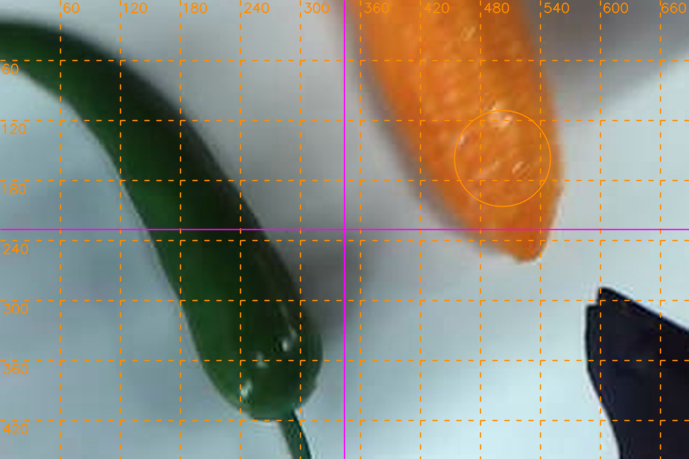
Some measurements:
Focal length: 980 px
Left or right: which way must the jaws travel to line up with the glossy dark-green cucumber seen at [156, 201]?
left
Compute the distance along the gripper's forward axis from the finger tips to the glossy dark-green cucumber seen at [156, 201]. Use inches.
5.0 inches
